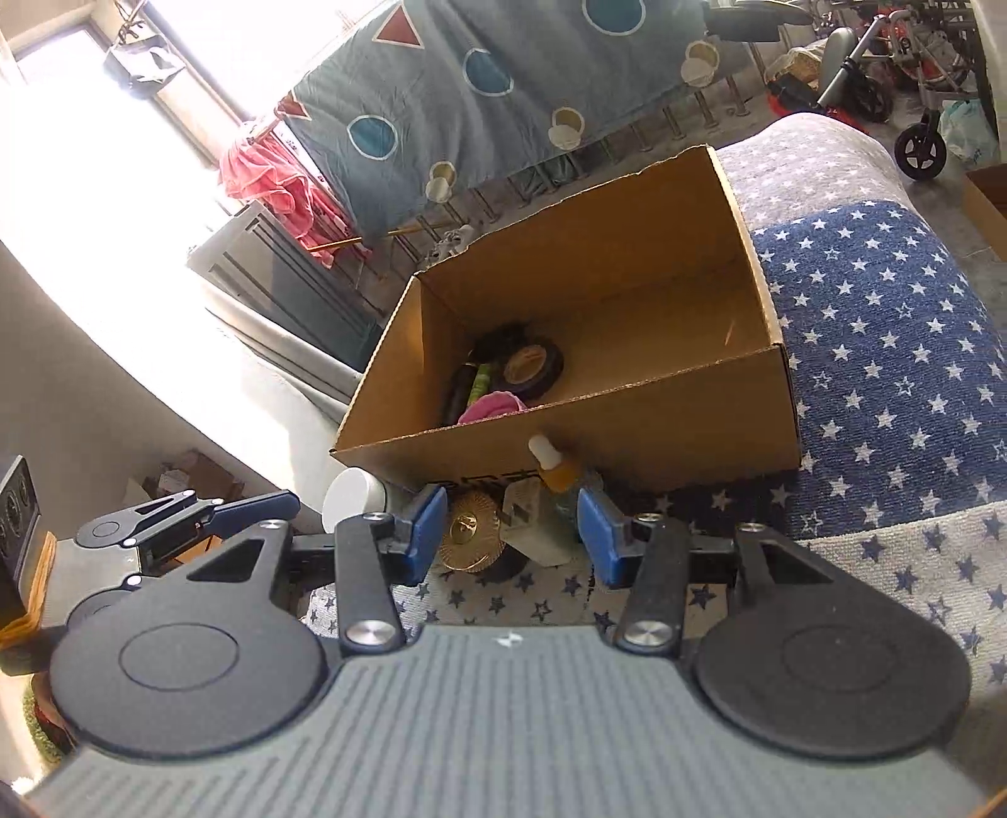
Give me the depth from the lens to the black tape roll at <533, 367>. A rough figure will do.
46cm.

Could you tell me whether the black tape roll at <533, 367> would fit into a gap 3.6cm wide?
No

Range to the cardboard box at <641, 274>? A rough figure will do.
Close to 43cm.

